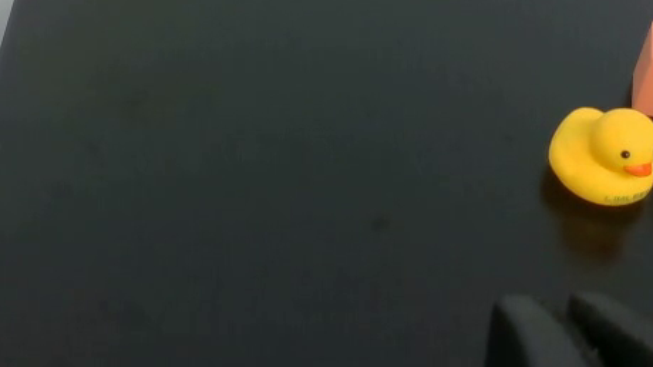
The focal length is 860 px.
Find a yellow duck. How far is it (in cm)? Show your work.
Position in the image: (602, 154)
Edges: (604, 113), (604, 204)
Span in the image = 204 - 113 = 91 px
Physical span ≈ 4.5 cm
Distance from the camera = focal length * physical span / span in the image = 860 * 4.5 / 91 = 42.5 cm
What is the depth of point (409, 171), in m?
0.453
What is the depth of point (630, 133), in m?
0.415
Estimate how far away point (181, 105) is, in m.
0.497
